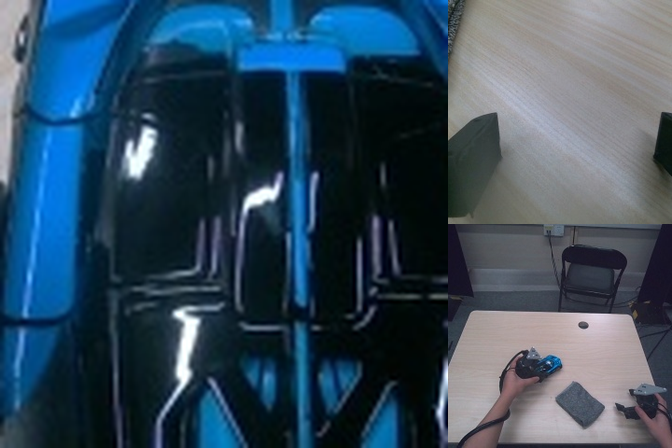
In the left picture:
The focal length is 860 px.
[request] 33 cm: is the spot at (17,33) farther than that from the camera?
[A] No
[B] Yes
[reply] [A]
